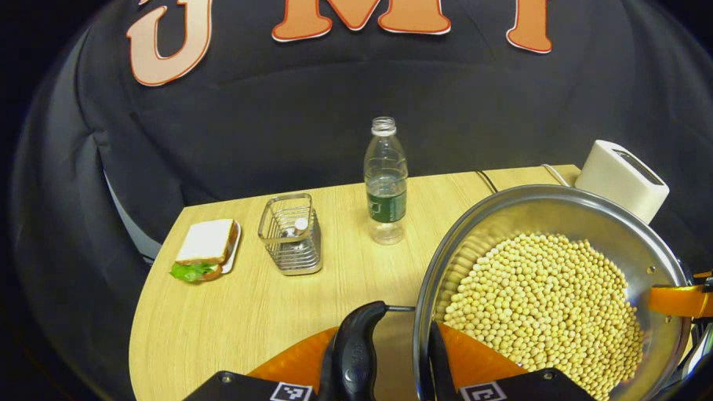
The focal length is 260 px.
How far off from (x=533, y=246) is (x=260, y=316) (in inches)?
11.52

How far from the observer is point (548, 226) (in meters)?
0.180

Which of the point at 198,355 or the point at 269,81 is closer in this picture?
the point at 198,355

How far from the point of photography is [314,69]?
36.4 cm

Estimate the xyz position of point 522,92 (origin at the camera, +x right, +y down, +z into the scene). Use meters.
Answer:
(0.314, -0.246, 0.366)

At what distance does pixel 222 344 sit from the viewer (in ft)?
0.676

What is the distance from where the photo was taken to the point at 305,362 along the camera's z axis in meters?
0.085

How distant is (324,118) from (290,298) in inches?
13.79

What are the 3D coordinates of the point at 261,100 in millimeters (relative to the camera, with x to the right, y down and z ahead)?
(-178, -209, 406)

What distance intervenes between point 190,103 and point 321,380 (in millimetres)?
541

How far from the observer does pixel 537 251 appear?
6.93 inches

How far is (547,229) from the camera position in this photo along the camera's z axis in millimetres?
182

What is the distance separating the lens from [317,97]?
408 mm

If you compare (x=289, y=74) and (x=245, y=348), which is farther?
(x=289, y=74)

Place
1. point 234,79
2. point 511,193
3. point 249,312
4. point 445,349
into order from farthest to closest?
1. point 234,79
2. point 249,312
3. point 511,193
4. point 445,349

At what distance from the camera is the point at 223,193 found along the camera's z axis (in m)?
0.566

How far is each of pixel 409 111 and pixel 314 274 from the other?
353 millimetres

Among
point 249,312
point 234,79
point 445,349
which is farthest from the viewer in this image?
point 234,79

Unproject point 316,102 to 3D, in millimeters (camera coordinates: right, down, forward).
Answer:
(-75, -199, 416)

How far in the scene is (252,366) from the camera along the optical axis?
0.189 metres

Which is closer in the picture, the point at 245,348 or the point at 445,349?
the point at 445,349
